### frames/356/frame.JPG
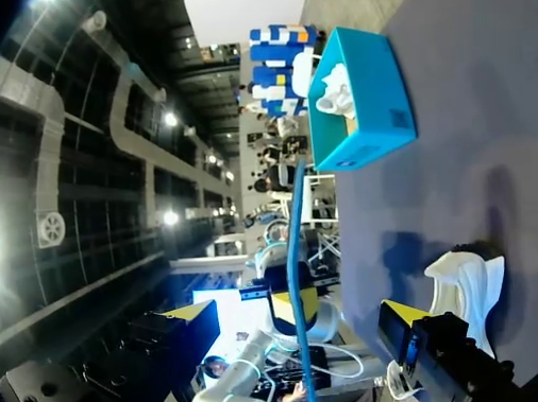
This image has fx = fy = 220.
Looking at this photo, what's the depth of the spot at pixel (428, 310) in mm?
About 336 mm.

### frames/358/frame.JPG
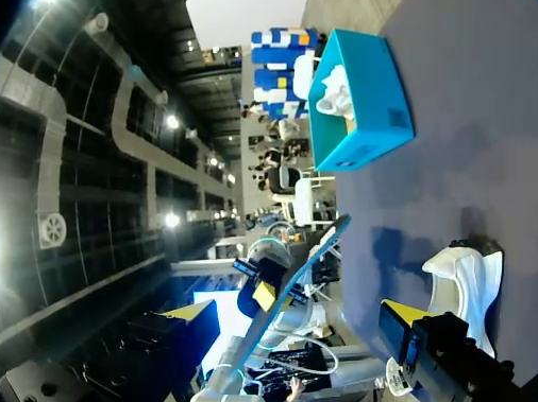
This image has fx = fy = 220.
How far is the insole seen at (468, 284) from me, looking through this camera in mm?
About 180 mm.

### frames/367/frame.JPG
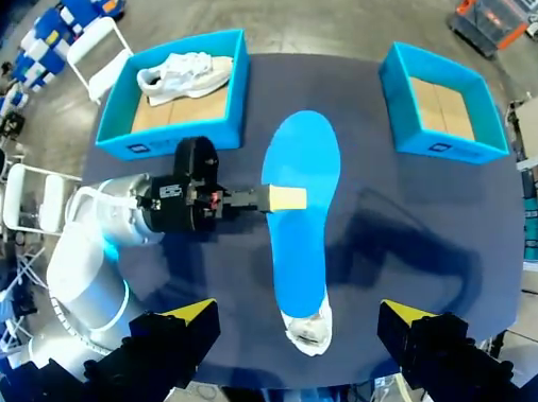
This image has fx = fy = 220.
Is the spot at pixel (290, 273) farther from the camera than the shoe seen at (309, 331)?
No.

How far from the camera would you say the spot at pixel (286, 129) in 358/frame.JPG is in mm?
About 5404 mm.

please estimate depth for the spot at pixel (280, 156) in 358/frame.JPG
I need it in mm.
About 5425 mm.

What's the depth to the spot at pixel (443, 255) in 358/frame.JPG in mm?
About 217 mm.

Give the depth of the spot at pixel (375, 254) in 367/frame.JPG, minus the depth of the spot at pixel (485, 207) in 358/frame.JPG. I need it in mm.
272 mm.

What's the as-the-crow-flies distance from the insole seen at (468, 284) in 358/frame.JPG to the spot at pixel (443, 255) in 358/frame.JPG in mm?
About 54 mm.

